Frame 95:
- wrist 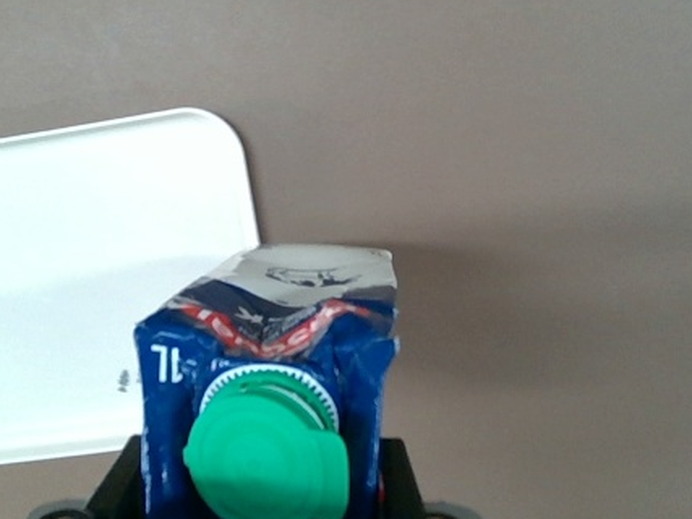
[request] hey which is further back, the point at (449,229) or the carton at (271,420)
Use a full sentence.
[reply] When the point at (449,229) and the carton at (271,420) are compared by camera distance, the farther is the point at (449,229).
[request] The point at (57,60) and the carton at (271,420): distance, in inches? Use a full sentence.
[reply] Measured in 3D, the distance from the point at (57,60) to the carton at (271,420) is 14 inches.
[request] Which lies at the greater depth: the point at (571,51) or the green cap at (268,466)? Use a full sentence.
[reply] Of the point at (571,51) and the green cap at (268,466), the more distant from the viewpoint is the point at (571,51).
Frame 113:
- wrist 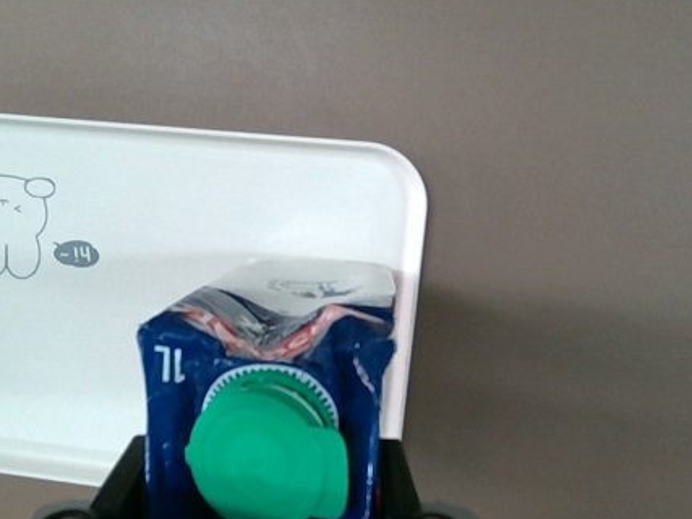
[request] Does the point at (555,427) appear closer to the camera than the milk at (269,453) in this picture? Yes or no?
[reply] no
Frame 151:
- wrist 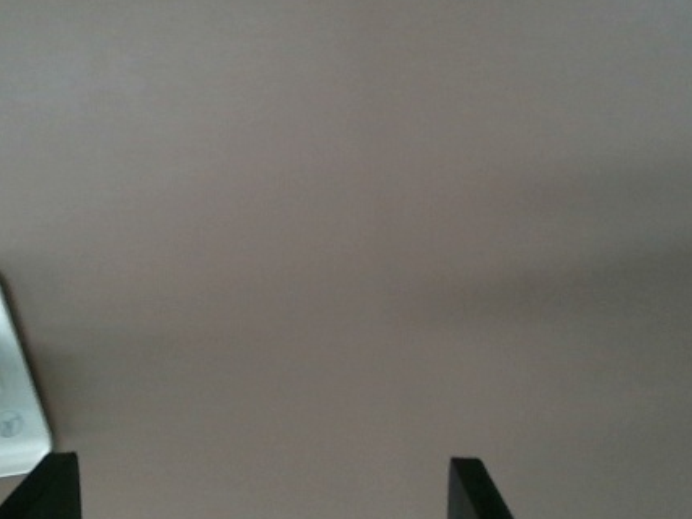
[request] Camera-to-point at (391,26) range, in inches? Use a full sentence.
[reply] In this image, the depth of the point at (391,26) is roughly 20 inches.
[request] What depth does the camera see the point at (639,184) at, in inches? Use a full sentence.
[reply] The distance between the lens and the point at (639,184) is 20 inches.
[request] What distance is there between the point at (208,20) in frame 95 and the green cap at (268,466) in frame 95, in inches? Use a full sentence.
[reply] Going straight from the point at (208,20) in frame 95 to the green cap at (268,466) in frame 95 covers 13 inches.
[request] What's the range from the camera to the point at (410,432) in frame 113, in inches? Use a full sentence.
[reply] The point at (410,432) in frame 113 is at a depth of 15 inches.
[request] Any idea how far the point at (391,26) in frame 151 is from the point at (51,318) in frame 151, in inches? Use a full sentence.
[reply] Measured in 3D, the distance from the point at (391,26) in frame 151 to the point at (51,318) in frame 151 is 16 inches.
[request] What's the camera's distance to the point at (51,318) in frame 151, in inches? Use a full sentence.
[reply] The range from the camera to the point at (51,318) in frame 151 is 23 inches.
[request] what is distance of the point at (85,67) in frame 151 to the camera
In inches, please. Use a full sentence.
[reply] The depth of the point at (85,67) in frame 151 is 20 inches.
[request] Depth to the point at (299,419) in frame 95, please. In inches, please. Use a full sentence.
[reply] In camera coordinates, the point at (299,419) in frame 95 has a depth of 5 inches.
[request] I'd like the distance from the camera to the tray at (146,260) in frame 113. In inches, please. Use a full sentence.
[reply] The camera sees the tray at (146,260) in frame 113 at a depth of 14 inches.
